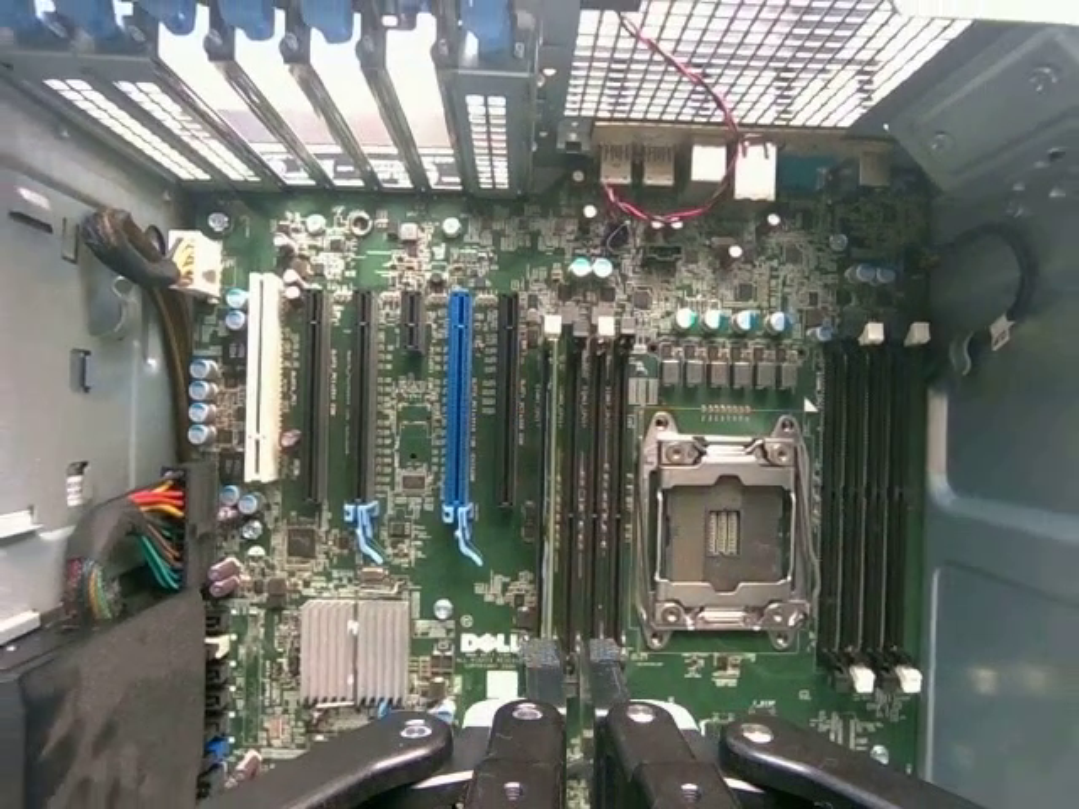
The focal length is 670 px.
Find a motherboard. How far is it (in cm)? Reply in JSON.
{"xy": [499, 425], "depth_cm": 28.6}
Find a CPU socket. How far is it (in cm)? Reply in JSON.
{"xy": [725, 538], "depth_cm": 29.1}
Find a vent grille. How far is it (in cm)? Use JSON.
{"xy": [793, 63], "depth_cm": 21.0}
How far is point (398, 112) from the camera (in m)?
0.21
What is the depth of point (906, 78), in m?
0.22
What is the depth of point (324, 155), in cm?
25.1
